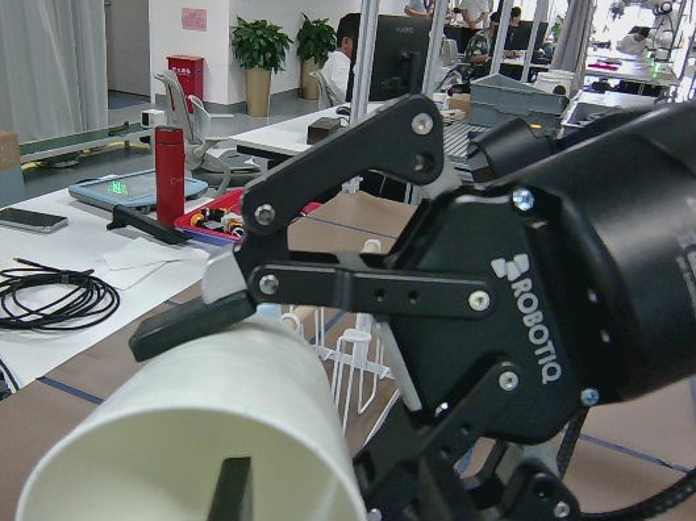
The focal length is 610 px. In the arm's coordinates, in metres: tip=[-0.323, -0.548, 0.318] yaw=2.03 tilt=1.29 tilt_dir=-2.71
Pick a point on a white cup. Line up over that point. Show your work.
White cup: at (244, 391)
Spot straight below the gripper: below the picture
Error right in the picture ≈ -0.027 m
Error up in the picture ≈ -0.008 m, ignoring height (the point only appears above the landing spot because of the viewpoint)
Picture right, in the arm's axes = (cos(yaw), sin(yaw)) = (cos(2.03), sin(2.03)) = (-0.443, 0.896)
Picture up, in the arm's axes = (-sin(yaw), cos(yaw)) = (-0.896, -0.443)
Move = error right × picture right + error up × picture up = -0.027 × (-0.443, 0.896) + (-0.008) × (-0.896, -0.443) = (0.019, -0.021) m
Target = tip + move = (-0.323, -0.548) + (0.019, -0.021) = (-0.304, -0.569) m
Length of the move = √(0.019² + (-0.021)²) = 0.028 m
Already lined up (within 0.02 m)? 0.028 ≥ 0.02, so no
